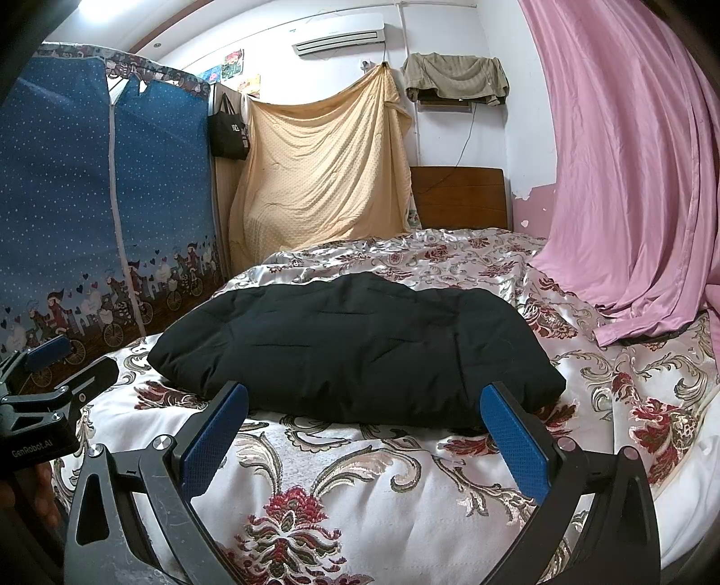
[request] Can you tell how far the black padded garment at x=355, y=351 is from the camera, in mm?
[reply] 284 mm
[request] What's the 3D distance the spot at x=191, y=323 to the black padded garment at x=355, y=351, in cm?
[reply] 26.3 cm
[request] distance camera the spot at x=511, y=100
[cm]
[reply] 135.3 cm
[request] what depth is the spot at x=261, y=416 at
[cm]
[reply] 29.3 cm
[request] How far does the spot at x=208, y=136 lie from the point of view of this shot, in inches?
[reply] 48.1 in
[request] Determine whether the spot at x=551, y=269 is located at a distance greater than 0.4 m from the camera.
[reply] Yep
